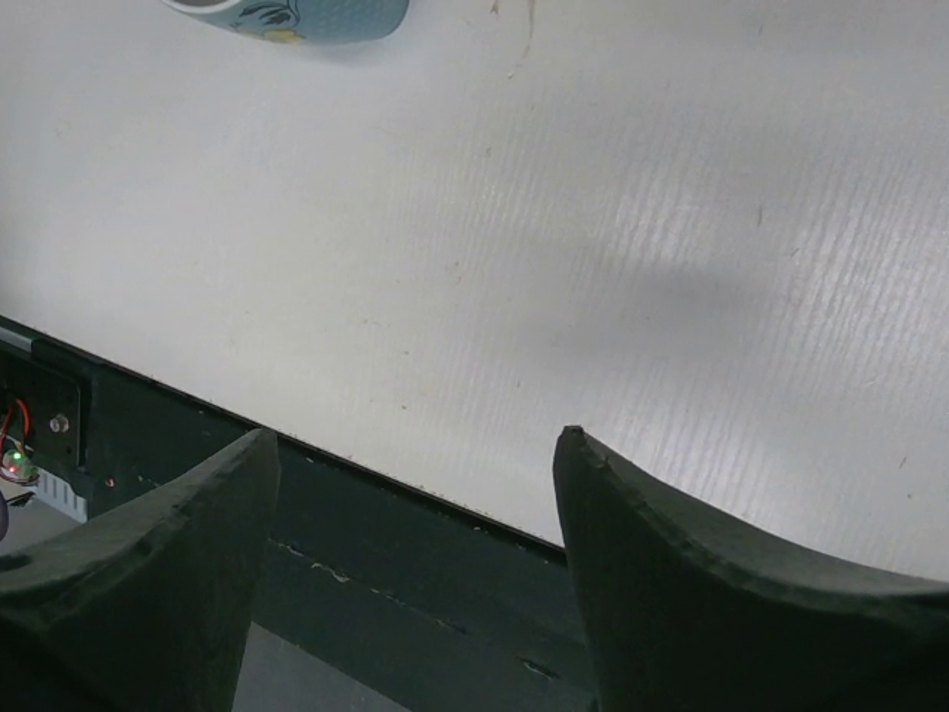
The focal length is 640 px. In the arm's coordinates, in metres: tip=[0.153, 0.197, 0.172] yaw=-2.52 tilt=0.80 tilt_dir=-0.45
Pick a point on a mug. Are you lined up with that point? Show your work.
Mug: pixel (292, 28)
Going straight down, the gripper lands at: (577, 339)
Offset right in the picture ~ -0.102 m
Offset up in the picture ~ 0.127 m
Picture right, in the arm's axes = (cos(yaw), sin(yaw)) = (cos(-2.52), sin(-2.52)) = (-0.813, -0.582)
Picture up, in the arm's axes = (-sin(yaw), cos(yaw)) = (0.582, -0.813)
Move = offset right * picture right + offset up * picture up = -0.102 * (-0.813, -0.582) + 0.127 * (0.582, -0.813) = (0.157, -0.044) m
New position = tip + move = (0.153, 0.197) + (0.157, -0.044) = (0.310, 0.153) m
Length of the move = sqrt(0.157**2 + (-0.044)**2) = 0.163 m
Lined up (within 0.02 m)? 0.163 >= 0.02, so no
